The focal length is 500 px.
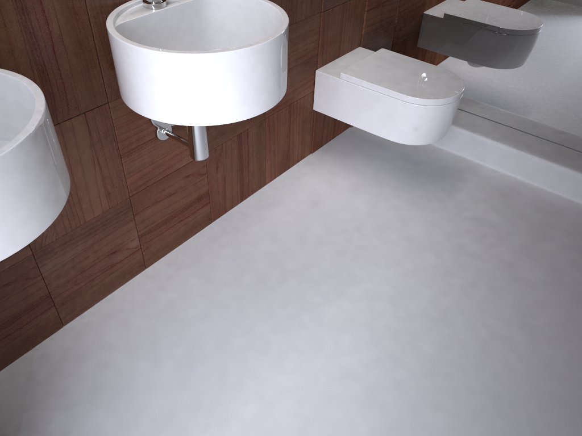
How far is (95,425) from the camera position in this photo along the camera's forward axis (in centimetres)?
132

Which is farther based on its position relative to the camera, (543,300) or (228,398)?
(543,300)

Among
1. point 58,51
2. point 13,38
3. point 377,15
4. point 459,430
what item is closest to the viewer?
point 13,38

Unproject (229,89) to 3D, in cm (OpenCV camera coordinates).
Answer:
(-13, -28, 108)

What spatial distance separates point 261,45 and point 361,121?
1009 millimetres

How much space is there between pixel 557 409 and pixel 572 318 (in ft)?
1.19

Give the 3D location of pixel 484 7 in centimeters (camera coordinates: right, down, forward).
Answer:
(81, -88, 210)

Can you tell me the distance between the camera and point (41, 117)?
81 cm

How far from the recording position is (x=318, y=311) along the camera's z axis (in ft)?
5.32

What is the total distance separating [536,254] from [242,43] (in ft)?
4.24

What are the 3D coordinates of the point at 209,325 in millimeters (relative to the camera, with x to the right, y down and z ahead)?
(-254, 335, 1567)

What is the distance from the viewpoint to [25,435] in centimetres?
129

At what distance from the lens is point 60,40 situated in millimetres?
1144

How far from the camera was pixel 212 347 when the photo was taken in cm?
151

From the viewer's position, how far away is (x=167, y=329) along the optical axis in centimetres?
155

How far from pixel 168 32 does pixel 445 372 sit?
1.21 meters

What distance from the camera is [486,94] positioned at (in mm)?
2285

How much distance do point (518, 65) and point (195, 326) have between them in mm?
1696

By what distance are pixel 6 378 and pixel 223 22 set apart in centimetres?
115

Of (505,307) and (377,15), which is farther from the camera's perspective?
(377,15)

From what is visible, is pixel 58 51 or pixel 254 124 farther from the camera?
pixel 254 124

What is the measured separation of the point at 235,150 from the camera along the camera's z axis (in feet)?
6.05

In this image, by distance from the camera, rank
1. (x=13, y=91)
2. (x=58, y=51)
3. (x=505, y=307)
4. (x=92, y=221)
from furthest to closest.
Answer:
(x=505, y=307), (x=92, y=221), (x=58, y=51), (x=13, y=91)
